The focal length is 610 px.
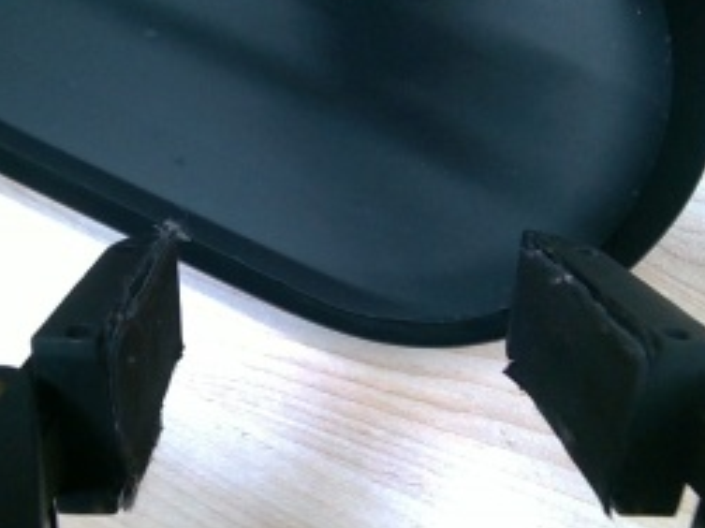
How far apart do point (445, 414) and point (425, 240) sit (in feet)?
0.190

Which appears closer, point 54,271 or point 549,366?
point 549,366

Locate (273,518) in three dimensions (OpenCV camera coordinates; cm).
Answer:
(-2.7, 8.8, 21.1)

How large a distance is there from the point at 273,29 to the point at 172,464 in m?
0.152

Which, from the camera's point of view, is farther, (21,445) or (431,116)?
(431,116)

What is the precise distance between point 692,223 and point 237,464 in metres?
0.167

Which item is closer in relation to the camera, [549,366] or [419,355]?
[549,366]

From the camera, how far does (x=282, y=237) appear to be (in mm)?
200

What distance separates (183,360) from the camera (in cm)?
20.7

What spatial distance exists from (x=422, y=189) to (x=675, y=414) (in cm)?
13.0

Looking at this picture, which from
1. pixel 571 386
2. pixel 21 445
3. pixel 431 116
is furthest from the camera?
pixel 431 116

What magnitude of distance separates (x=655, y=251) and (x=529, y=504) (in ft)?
0.298

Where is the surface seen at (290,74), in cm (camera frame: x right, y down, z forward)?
(-2.0, -6.1, 19.5)

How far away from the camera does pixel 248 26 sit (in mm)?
193

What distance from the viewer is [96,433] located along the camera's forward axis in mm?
70

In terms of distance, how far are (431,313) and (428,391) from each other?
0.027 m

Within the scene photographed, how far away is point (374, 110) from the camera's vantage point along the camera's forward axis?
7.68 inches

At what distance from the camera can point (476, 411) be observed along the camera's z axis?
20.5cm

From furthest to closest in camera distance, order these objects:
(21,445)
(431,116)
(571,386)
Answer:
(431,116) → (571,386) → (21,445)

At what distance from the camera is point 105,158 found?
200 millimetres

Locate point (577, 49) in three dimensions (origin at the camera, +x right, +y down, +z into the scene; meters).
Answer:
(0.068, -0.066, 0.191)

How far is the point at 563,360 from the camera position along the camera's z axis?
90 millimetres

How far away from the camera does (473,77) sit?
0.634ft
